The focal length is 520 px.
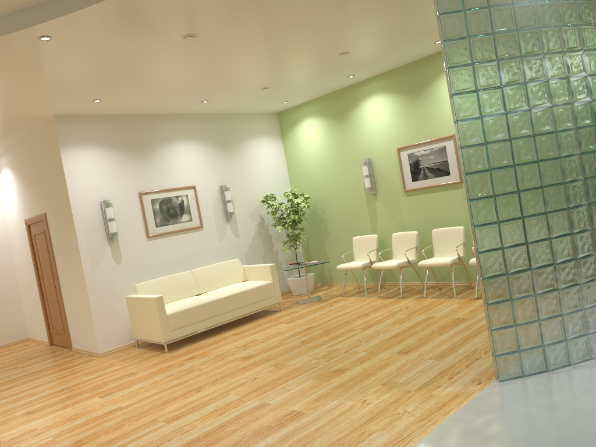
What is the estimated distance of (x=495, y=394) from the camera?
3.72 m

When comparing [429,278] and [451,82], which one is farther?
[429,278]

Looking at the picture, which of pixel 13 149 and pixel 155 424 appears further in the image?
pixel 13 149

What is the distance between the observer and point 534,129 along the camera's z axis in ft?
12.8

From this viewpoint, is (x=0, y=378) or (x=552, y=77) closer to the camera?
(x=552, y=77)

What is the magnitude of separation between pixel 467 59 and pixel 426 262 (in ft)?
12.2

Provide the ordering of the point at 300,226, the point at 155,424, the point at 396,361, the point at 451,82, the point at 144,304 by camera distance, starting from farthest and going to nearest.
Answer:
the point at 300,226 → the point at 144,304 → the point at 396,361 → the point at 155,424 → the point at 451,82

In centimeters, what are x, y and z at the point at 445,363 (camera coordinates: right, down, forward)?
(129, 123, 452)

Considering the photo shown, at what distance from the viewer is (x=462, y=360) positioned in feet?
14.8

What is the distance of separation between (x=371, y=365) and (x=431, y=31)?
3989 mm

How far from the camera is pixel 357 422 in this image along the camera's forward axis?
367 centimetres

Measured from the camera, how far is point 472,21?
3835mm

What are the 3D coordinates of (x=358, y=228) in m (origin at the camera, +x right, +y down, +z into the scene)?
(1.04, 0.08, 8.79)

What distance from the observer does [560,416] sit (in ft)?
10.7

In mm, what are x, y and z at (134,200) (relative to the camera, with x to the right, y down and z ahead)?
(-2425, -340, 7640)

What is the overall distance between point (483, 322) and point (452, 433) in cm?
250

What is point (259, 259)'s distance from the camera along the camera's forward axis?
9.16m

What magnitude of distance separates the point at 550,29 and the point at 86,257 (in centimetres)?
609

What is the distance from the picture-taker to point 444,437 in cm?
324

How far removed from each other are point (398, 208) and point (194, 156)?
3.39 metres

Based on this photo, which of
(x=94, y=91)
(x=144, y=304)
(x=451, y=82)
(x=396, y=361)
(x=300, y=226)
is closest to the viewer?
(x=451, y=82)

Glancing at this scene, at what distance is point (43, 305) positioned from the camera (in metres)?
8.49

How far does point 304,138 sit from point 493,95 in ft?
18.7
